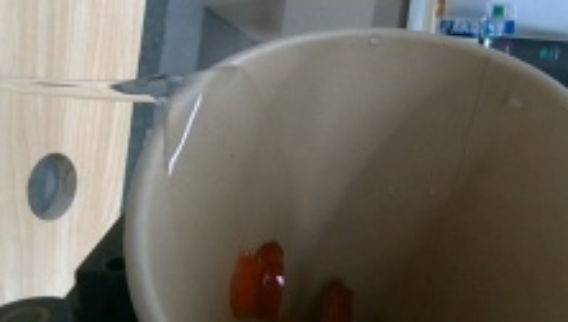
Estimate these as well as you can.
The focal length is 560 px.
Give the depth of the paper cup seen at (x=392, y=251) relative to the camera. [inches] Answer: Around 5.2 inches.
Pick the farther one: the surface at (x=500, y=6) or the surface at (x=402, y=246). Answer: The surface at (x=500, y=6).
need distance the surface at (x=402, y=246) to the surface at (x=103, y=177)
[inches] Answer: Around 15.0 inches.
how far behind the surface at (x=11, y=213), depth-wise, is the surface at (x=103, y=177), in inches? Answer: Around 3.4 inches.
Need the farther of the surface at (x=477, y=98) and the surface at (x=344, y=264) from the camera. Answer: The surface at (x=344, y=264).
